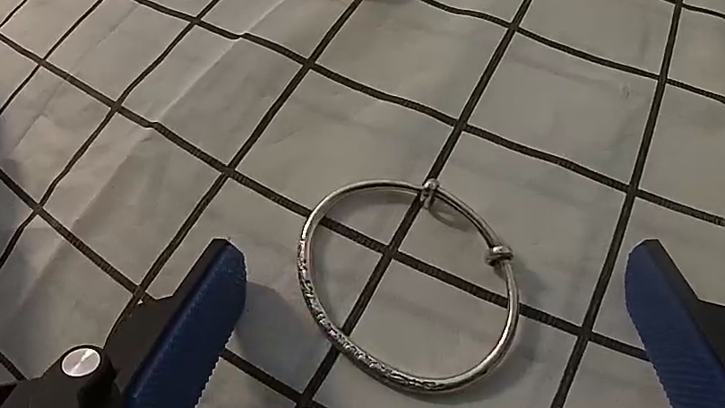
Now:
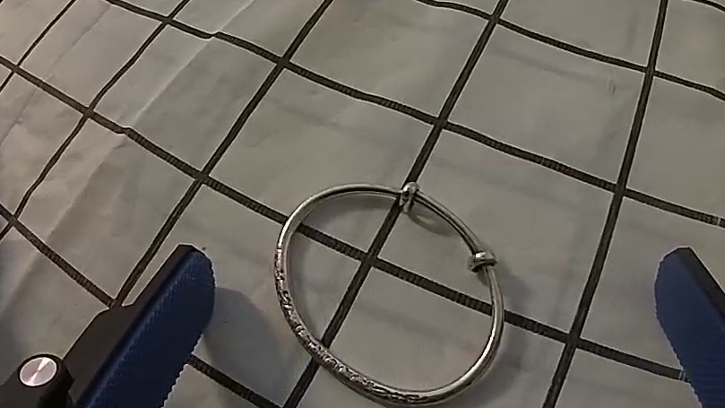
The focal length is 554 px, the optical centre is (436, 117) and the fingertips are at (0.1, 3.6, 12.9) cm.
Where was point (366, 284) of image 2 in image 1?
[387, 275]
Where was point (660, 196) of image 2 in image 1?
[671, 198]
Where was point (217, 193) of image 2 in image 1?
[242, 186]
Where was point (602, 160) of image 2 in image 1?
[615, 161]
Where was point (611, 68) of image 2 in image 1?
[624, 75]
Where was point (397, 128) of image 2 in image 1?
[416, 127]
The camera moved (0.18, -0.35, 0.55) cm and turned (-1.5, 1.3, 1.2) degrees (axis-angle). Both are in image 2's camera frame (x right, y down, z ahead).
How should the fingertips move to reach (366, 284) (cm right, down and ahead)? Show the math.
Same point in image 1: (387, 275)
Lens distortion: small
Without the rotation = (387, 275) rotated by (1.5, -1.3, -1.2) degrees = (378, 261)
Parallax in y = 261 - 284 = -23 px
Pixels from centre = 261 - 117 = 144 px
Depth = (focal length × move down - pixels from centre × move ahead) / parallax = (554 × (-0.35) - 144 × 0.55) / (-23) = (-193.9 - 79.2) / (-23) = -273.1 / (-23) = 11.9 cm
Right of the camera = (x - centre x) × depth / focal length = (366 - 436) × 11.9 / 554 = -1.5 cm
Down from the camera = (y - centre y) × depth / focal length = (284 - 117) × 11.9 / 554 = 3.6 cm
From the fingertips = (right, down, depth) - fingertips = (-1.5, 3.6, 11.9) - (0.1, 3.6, 12.9) = (-1.6, 0.0, -1.0) cm
Between the fingers? yes
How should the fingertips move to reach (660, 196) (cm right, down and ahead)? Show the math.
Same point in image 1: (671, 198)
Lens distortion: large, but it has little effect on this depth
Without the rotation = (671, 198) rotated by (1.5, -1.3, -1.2) degrees = (657, 178)
Parallax in y = 178 - 196 = -18 px
Pixels from centre = 178 - 117 = 61 px
Depth = (focal length × move down - pixels from centre × move ahead) / parallax = (554 × (-0.35) - 61 × 0.55) / (-18) = (-193.9 - 33.55) / (-18) = -227.45 / (-18) = 12.6 cm
Right of the camera ≈ 5.5 cm
Down from the camera ≈ 1.9 cm
From the fingertips = (right, down, depth) - fingertips = (5.5, 1.9, 12.6) - (0.1, 3.6, 12.9) = (5.4, -1.7, -0.3) cm
Between the fingers? no
